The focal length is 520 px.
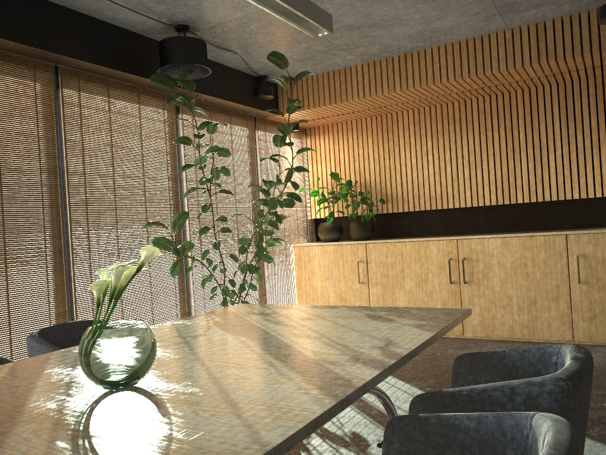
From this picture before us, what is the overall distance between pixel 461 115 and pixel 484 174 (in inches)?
33.6

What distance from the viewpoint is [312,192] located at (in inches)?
304

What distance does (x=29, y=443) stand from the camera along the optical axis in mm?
1527

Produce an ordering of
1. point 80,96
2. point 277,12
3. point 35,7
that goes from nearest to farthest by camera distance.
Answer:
point 277,12
point 35,7
point 80,96

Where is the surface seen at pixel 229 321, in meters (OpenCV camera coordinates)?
(-0.48, 0.61, 3.39)

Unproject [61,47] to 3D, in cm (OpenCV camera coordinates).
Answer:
(-201, -150, 437)

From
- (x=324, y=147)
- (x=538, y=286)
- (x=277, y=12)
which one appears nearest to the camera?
(x=277, y=12)

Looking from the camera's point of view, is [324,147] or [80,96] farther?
[324,147]

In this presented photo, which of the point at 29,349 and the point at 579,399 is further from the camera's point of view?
the point at 29,349

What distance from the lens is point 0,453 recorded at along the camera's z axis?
4.81 ft

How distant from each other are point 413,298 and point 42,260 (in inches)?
174

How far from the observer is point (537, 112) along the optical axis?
657 centimetres

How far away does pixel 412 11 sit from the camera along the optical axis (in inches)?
197

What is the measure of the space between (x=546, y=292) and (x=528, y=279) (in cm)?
24

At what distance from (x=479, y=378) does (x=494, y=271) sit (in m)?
4.08

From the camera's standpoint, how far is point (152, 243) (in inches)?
210

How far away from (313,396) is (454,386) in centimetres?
109

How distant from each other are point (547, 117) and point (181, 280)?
4841 millimetres

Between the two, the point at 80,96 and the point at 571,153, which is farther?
the point at 571,153

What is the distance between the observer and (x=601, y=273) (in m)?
5.74

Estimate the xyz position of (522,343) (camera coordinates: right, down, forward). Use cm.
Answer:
(254, 135, 607)

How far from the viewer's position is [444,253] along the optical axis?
260 inches

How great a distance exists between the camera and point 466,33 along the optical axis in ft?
18.7
